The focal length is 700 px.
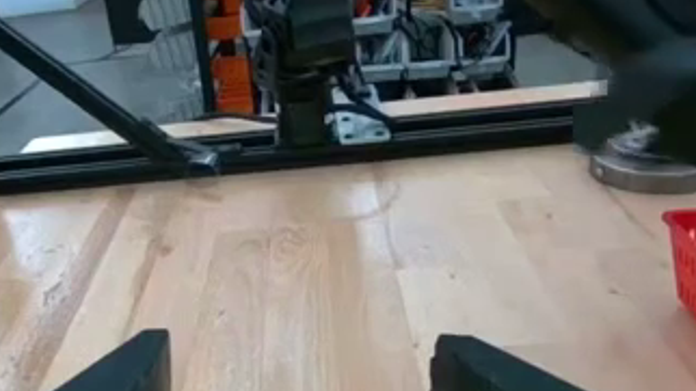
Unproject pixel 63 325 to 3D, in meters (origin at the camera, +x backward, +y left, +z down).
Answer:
(-0.474, 0.204, 0.093)

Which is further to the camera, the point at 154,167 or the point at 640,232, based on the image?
the point at 154,167

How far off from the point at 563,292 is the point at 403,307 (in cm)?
10.4

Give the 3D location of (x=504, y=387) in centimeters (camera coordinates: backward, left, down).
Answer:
(-8.5, -1.8, 2.3)

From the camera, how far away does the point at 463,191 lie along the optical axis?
638 mm

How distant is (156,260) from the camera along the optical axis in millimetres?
554

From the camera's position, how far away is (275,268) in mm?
533

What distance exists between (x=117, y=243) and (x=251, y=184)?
154 mm

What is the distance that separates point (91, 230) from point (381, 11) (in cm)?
187.8

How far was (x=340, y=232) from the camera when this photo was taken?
58.4cm

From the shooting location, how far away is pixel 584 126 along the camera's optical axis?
0.339 metres

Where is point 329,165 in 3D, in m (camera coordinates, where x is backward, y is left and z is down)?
(-0.716, 0.022, -0.030)

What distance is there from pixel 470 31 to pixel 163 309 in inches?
79.82

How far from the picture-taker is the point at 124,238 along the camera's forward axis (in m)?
0.596

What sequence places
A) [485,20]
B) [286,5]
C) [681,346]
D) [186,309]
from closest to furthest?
1. [681,346]
2. [186,309]
3. [286,5]
4. [485,20]

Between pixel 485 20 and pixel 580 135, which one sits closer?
pixel 580 135

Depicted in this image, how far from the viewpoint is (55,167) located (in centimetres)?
72.3

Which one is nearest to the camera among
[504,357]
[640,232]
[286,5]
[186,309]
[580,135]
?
[504,357]

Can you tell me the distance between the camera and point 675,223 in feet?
1.474

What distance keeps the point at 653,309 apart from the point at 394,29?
2008 millimetres

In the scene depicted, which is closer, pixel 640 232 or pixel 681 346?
pixel 681 346

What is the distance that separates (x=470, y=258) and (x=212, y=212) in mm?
235

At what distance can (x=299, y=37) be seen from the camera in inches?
25.09
